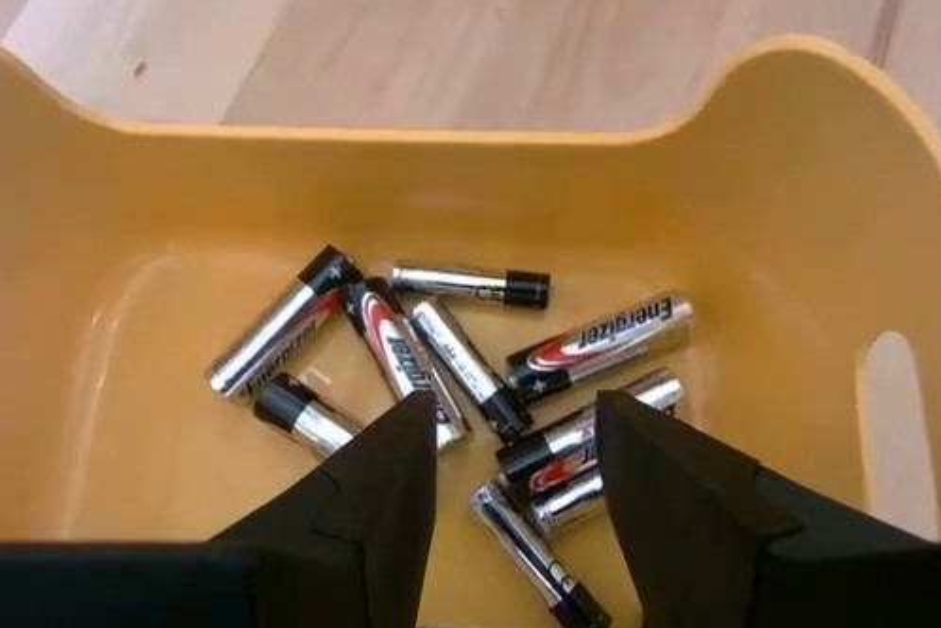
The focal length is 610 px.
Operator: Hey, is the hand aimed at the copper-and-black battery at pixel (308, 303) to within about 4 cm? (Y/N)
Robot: N
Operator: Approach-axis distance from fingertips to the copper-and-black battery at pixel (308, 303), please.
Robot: 6.3 cm
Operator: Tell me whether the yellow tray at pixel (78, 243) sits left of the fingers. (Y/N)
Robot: Y
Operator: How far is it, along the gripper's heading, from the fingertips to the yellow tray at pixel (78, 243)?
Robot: 7.0 cm
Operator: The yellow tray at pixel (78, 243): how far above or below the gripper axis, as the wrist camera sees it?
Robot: 1.6 cm up
